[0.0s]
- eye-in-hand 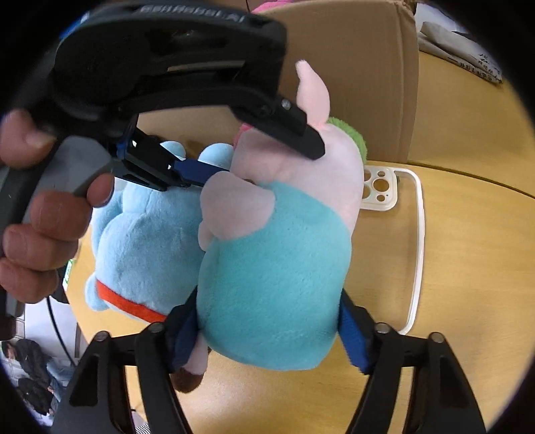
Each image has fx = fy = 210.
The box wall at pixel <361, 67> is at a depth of 107 millimetres.
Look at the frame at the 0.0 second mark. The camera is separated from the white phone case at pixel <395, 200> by 160 millimetres.
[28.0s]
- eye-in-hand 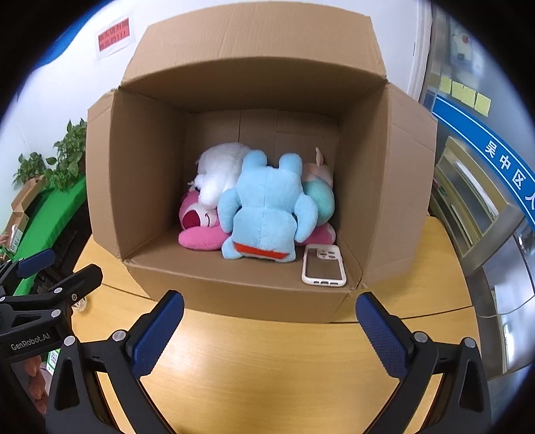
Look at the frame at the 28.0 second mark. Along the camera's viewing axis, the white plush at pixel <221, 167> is 418 millimetres out.
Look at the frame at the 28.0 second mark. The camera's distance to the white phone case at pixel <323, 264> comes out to 385 millimetres.
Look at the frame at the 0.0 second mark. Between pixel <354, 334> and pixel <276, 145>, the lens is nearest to pixel <354, 334>.
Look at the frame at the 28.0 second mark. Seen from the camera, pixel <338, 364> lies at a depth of 361 millimetres.
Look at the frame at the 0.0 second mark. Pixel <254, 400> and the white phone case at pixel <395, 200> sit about 222 millimetres from each other.
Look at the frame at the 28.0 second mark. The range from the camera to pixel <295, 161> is 371 millimetres.
